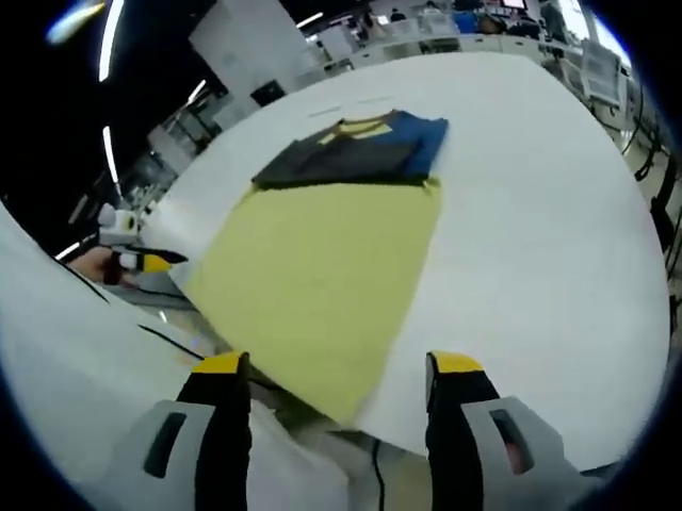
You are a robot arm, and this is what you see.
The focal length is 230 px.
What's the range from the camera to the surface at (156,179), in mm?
Roughly 4432 mm.

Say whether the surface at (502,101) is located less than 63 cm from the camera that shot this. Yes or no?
yes

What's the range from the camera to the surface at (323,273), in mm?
Approximately 220 mm.

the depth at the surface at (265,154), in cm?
I'd estimate 52.9 cm.

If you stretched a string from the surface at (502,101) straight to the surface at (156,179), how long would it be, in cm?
Roughly 696.6 cm.

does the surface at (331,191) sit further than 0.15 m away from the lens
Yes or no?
yes

